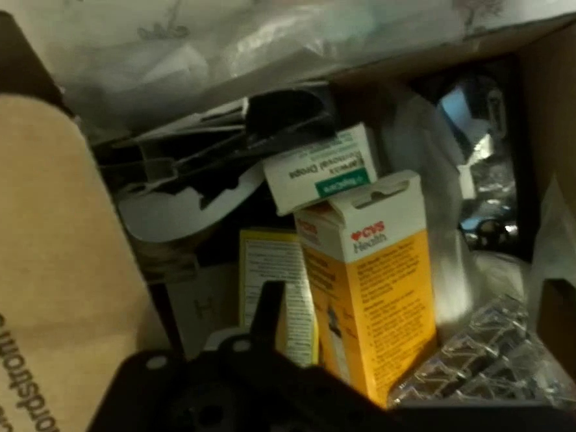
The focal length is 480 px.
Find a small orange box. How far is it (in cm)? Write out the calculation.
Pixel: (391, 311)
Edges: (314, 305), (431, 282)
Span in pixels = √((431 − 314)² + (305 − 282)²) = 119 px
Physical span ≈ 5.9 cm
Distance = focal length × physical span / span in pixels = 480 × 5.9 / 119 = 23.8 cm
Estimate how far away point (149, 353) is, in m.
0.107
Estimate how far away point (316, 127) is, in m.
0.185
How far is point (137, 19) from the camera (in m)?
0.273
